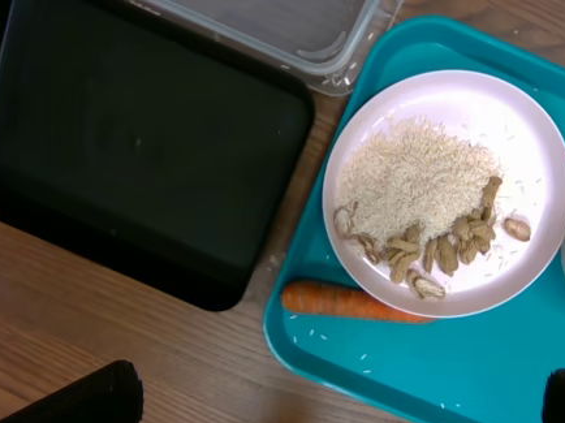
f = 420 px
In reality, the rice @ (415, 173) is 106 mm wide.
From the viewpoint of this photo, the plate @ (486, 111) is 313 mm away.
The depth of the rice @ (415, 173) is 326 mm.
